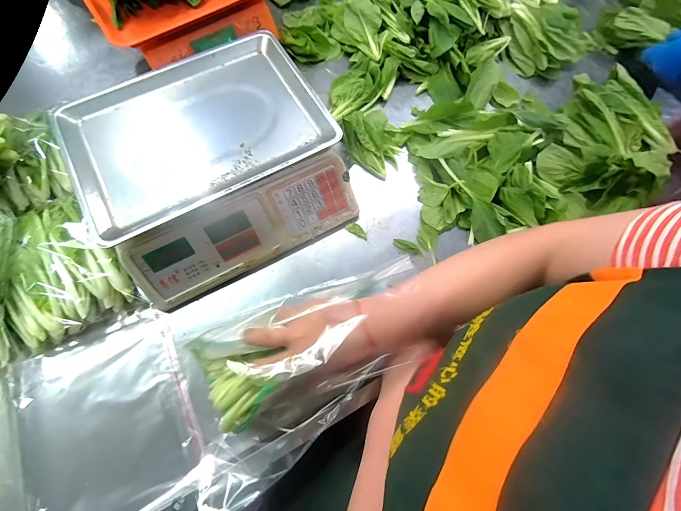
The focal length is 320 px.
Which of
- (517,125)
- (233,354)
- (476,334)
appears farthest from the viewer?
(517,125)

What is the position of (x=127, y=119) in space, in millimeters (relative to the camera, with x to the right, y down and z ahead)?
(-309, -197, 458)

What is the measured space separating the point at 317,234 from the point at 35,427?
0.439 meters

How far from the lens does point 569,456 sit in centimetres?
17.0

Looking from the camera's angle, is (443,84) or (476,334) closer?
(476,334)

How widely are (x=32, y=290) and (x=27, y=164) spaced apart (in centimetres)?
20.1

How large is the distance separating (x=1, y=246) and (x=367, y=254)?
1.575 feet

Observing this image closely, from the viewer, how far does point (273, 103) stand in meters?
0.473

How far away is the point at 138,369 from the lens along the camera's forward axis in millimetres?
430

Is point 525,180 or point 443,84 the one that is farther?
point 443,84

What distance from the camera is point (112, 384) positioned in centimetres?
42.1

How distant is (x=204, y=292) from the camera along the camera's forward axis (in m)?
0.463

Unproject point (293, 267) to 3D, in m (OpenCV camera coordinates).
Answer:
(-0.073, 0.018, 0.493)

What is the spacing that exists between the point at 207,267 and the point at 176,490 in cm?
27.0

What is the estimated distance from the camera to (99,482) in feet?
1.256

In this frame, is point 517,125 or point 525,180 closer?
point 525,180

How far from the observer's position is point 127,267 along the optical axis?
409 millimetres

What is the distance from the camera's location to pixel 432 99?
622mm

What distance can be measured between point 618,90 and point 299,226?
63.6cm

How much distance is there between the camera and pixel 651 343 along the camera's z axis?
0.567 ft

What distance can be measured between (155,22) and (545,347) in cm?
67.9

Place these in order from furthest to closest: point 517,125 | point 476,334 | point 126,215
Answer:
point 517,125 > point 126,215 > point 476,334

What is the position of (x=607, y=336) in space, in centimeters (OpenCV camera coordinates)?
(16.0, 4.9, 19.0)
